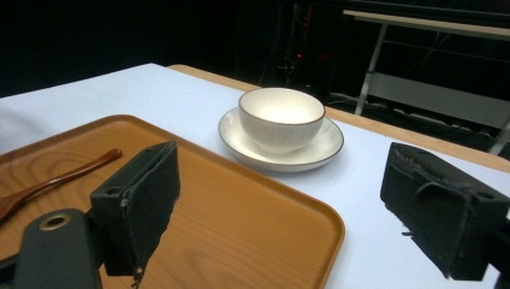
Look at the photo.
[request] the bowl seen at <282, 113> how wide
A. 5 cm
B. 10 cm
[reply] B. 10 cm
